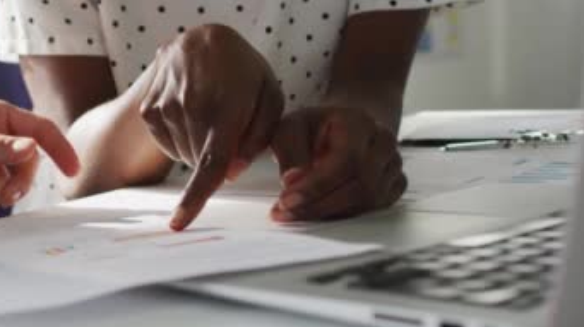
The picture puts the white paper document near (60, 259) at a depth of seventy centimetres.
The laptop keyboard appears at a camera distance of sixty-two centimetres.
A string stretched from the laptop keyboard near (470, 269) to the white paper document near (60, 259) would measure twenty centimetres.
